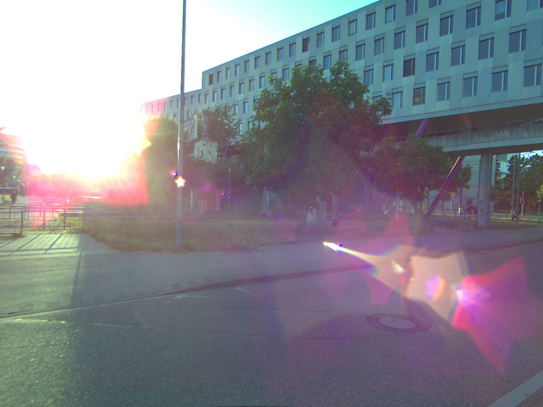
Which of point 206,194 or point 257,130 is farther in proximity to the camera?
point 206,194

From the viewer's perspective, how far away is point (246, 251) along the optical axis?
896 cm

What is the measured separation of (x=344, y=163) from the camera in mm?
15266

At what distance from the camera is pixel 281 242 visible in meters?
10.9

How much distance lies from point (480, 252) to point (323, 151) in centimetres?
667

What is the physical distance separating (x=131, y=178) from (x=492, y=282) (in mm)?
32866

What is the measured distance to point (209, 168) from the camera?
107 ft

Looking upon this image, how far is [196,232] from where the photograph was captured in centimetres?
1181

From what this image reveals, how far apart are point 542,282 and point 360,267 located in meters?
3.55

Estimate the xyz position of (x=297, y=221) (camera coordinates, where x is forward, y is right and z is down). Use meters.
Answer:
(15.56, 1.16, 0.83)

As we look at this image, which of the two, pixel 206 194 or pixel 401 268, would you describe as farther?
pixel 206 194

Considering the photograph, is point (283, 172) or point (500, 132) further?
point (500, 132)

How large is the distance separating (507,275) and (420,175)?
12544mm

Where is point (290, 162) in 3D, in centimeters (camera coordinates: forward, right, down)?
(1433, 79, -167)

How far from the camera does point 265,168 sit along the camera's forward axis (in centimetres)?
1489

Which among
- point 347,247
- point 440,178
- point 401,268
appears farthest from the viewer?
point 440,178

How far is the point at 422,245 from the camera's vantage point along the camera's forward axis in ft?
39.8

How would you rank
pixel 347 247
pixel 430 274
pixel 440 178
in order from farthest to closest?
pixel 440 178 → pixel 347 247 → pixel 430 274

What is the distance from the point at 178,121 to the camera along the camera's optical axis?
352 inches

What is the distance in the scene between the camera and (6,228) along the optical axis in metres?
12.7

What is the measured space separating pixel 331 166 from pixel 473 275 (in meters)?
6.96

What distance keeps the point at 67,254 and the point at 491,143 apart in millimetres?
28262

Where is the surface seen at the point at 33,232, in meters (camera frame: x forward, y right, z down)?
(11.06, -8.17, 0.97)
